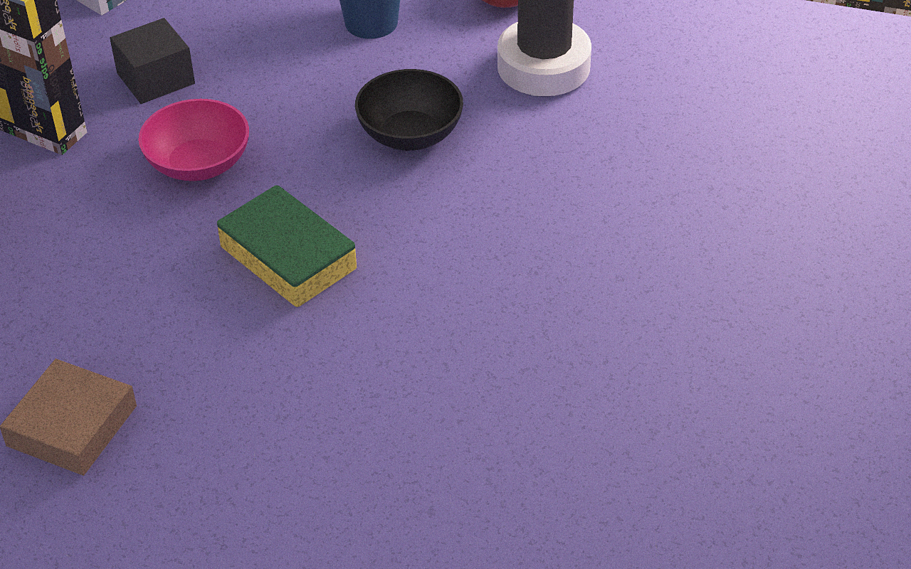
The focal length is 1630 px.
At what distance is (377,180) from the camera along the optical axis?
5.109 ft

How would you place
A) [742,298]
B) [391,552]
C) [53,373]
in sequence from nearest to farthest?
[391,552], [53,373], [742,298]

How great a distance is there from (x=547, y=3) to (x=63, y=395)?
0.60 meters

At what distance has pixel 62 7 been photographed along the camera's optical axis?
1.75m

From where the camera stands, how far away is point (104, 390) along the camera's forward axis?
1.34 metres

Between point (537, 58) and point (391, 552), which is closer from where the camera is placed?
point (391, 552)

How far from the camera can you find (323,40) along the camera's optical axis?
1710 mm

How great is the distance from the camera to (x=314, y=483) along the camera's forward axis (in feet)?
4.29

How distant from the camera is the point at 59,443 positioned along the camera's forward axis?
51.36 inches

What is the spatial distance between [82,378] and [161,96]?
1.306 ft

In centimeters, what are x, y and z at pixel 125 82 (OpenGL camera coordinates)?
(-33.5, 20.5, -165.7)

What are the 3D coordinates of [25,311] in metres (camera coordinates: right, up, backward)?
(-0.379, -0.024, -1.444)

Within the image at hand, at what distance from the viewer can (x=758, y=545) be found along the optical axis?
4.136 ft

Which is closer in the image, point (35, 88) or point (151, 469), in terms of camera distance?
point (151, 469)

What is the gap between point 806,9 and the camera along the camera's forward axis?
5.697 feet

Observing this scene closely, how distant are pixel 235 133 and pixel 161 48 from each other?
0.416 feet

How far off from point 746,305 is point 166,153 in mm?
571
